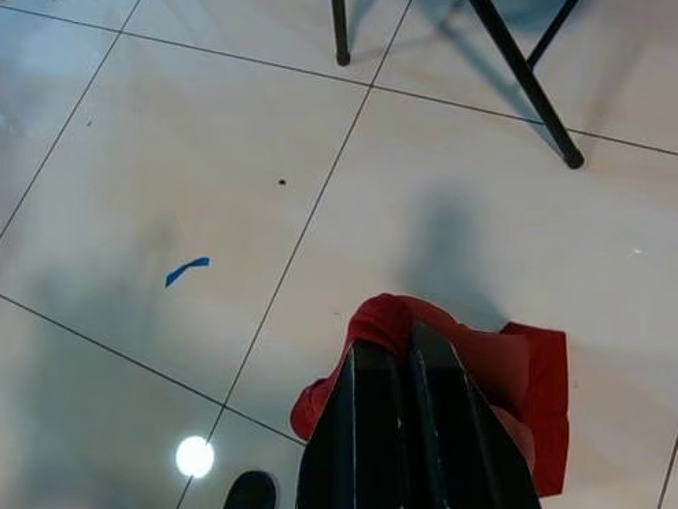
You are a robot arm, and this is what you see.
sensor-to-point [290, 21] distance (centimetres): 100.7
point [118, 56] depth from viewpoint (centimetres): 108.2
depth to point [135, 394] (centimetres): 85.1
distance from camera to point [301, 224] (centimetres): 86.8
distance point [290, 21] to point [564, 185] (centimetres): 57.3
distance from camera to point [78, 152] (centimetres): 103.3
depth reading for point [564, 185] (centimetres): 76.6
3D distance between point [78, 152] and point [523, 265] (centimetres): 81.4
